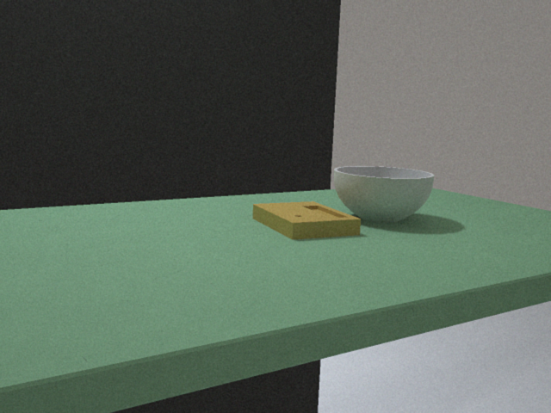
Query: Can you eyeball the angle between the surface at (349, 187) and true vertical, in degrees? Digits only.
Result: 9
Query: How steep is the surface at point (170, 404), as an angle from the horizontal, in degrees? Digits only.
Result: 90
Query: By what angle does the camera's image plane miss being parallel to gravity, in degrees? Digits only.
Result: 10
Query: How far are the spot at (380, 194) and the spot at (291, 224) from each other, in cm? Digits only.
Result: 13.4
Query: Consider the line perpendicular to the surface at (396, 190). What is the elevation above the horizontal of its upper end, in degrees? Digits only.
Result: 8
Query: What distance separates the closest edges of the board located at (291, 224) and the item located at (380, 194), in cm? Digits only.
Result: 2.3
